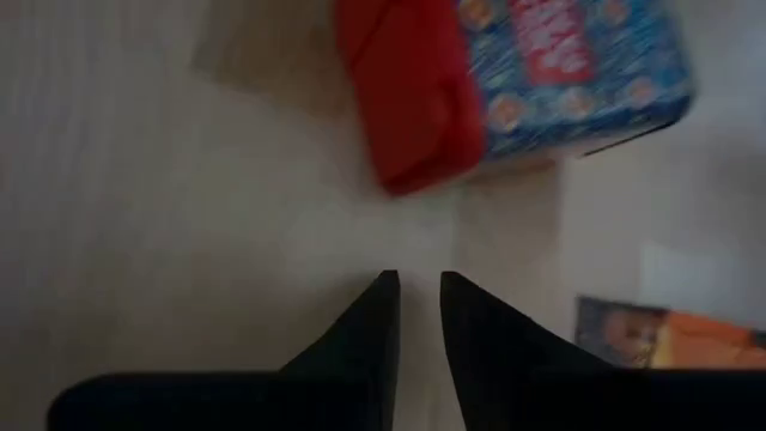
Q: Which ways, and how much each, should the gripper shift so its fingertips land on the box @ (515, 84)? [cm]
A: Right: 2 centimetres, up: 5 centimetres and back: 1 centimetre.
